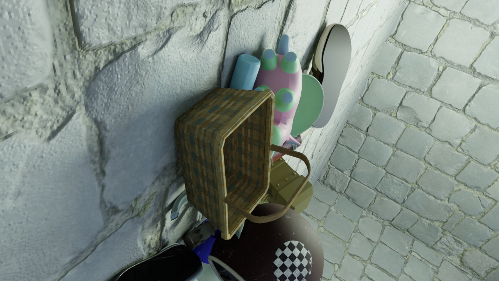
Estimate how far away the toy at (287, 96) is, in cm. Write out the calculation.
Opposite edges: (285, 34), (285, 147)
Physical size ≈ 22.0 cm
Size in pixels = 147 - 34 = 113 px
Focal length ≈ 360 px
Depth = focal length × physical size / size in pixels = 360 × 22.0 / 113 = 70.1 cm
